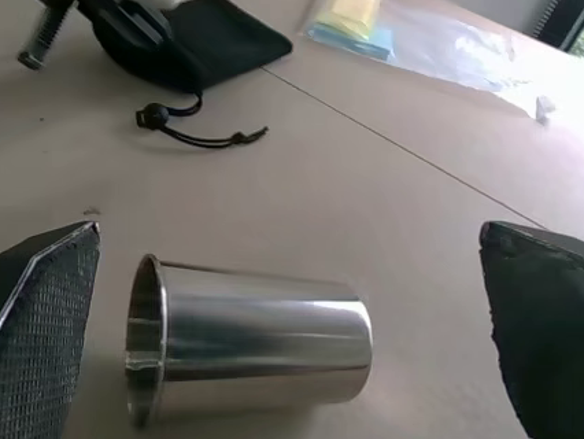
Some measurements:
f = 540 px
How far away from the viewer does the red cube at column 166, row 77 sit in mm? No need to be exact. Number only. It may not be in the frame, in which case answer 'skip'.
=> skip
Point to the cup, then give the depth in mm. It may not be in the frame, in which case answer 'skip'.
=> column 250, row 338, 180mm
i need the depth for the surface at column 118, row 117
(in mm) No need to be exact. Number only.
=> 318
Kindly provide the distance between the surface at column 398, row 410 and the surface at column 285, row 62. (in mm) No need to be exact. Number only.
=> 298
